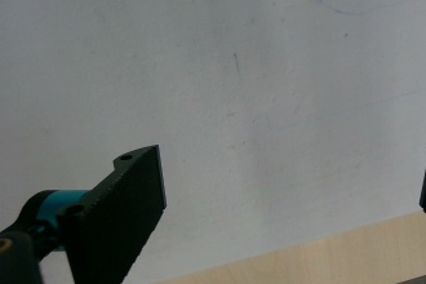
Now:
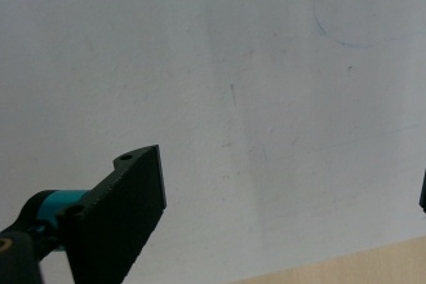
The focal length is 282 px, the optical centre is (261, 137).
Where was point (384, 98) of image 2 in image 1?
[380, 65]
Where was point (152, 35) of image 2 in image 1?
[160, 6]
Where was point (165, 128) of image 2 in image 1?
[173, 98]
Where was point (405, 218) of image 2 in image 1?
[410, 190]
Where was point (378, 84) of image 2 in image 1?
[374, 51]
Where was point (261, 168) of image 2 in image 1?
[265, 138]
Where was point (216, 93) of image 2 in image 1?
[220, 62]
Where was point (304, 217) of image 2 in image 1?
[309, 189]
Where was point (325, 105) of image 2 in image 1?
[325, 72]
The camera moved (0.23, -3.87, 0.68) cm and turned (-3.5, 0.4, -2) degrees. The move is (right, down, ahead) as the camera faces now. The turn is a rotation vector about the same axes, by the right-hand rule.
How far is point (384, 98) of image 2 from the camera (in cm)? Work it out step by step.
Same point in image 1: (380, 65)
Lens distortion: small
Without the rotation = (380, 65) rotated by (3.5, -0.4, 2) degrees = (382, 51)
Disparity in y = 51 - 98 = -47 px
Pixels from centre = 51 - 137 = -86 px
Depth = (focal length * move down - pixels from centre * move ahead) / disparity = (282 * (-3.87) - (-86) * 0.68) / (-47) = (-1091.34 - (-58.48)) / (-47) = -1032.86 / (-47) = 22.0 cm
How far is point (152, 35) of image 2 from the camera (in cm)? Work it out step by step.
Same point in image 1: (160, 6)
Lens distortion: small
Without the rotation = (160, 6) rotated by (3.5, -0.4, 2) degrees = (160, -20)
Disparity in y = -20 - 35 = -55 px
Pixels from centre = -20 - 137 = -157 px
Depth = (focal length * move down - pixels from centre * move ahead) / disparity = (282 * (-3.87) - (-157) * 0.68) / (-55) = (-1091.34 - (-106.76)) / (-55) = -984.58 / (-55) = 17.9 cm
